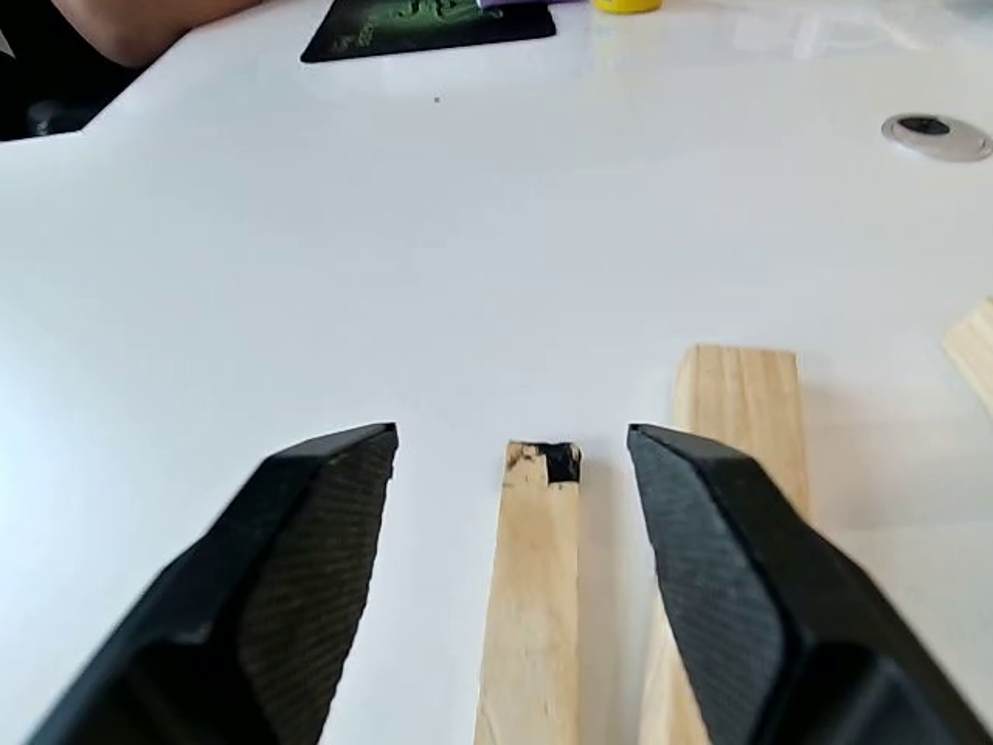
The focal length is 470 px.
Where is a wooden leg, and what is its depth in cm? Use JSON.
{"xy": [529, 682], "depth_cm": 11.8}
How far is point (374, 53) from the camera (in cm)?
42.0
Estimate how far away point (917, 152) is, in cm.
26.1
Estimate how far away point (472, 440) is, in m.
0.17
